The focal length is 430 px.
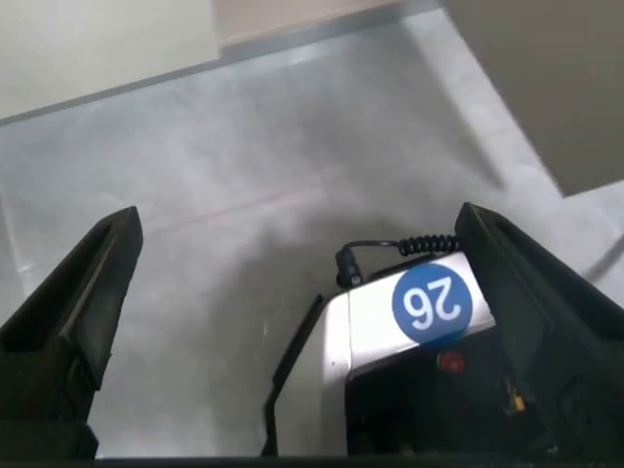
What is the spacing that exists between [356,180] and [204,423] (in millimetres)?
480

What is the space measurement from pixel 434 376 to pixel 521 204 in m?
0.472

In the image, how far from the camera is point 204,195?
714 mm

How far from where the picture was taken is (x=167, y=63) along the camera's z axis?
61.8cm

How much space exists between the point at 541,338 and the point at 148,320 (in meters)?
0.659

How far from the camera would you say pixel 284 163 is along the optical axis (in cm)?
74.7

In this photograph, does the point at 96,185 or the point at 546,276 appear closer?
the point at 546,276

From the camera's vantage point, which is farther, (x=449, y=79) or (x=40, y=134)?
(x=449, y=79)

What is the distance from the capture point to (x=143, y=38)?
549 millimetres

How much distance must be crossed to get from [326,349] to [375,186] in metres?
0.388

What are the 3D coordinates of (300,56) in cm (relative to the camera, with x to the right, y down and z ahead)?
(-2.3, -32.8, 78.7)

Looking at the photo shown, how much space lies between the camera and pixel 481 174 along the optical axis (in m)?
0.800

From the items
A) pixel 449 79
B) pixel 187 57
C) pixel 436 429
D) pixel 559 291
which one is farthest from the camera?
pixel 449 79

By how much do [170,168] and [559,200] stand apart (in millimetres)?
703

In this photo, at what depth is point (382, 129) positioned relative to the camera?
2.591 ft

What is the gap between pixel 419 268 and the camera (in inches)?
18.90

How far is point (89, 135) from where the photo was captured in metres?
0.702

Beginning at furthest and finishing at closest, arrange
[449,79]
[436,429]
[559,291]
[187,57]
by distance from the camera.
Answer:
[449,79], [187,57], [436,429], [559,291]

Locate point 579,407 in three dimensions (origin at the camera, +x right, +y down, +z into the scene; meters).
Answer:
(0.052, 0.034, 0.086)

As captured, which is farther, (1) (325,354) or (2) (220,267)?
(2) (220,267)

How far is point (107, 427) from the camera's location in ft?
2.047

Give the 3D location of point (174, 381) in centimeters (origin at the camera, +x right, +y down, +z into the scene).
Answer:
(-22.1, 23.7, 65.5)

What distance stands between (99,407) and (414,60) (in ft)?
2.710
